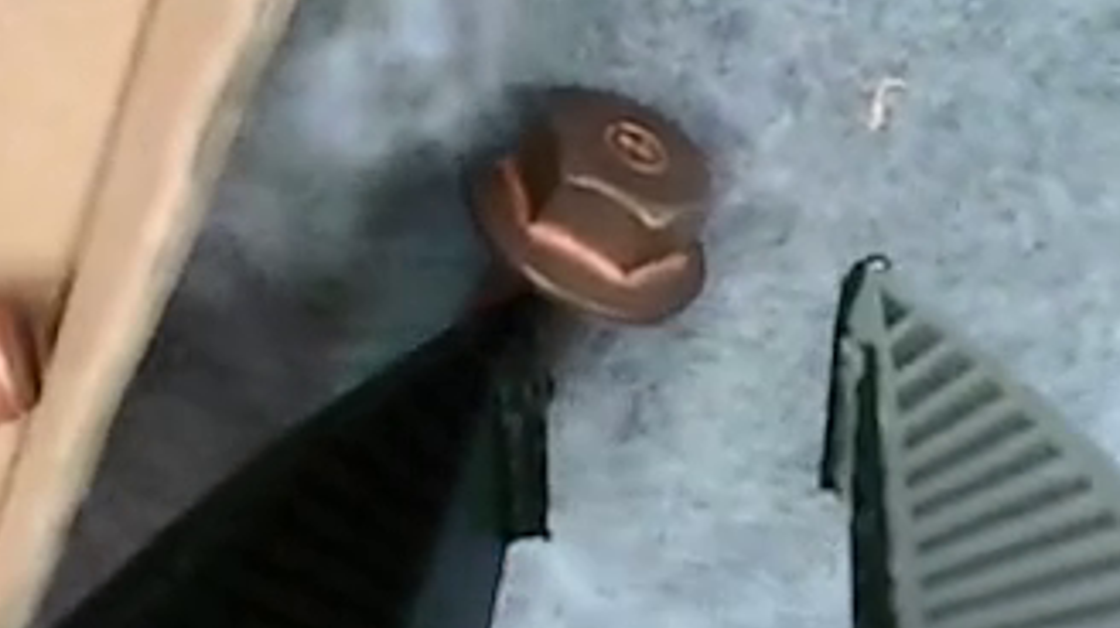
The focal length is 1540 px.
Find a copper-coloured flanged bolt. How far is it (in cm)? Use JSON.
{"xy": [595, 209], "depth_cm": 11.1}
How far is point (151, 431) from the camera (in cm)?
12.7
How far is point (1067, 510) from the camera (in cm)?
9.8
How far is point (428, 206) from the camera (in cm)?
12.0
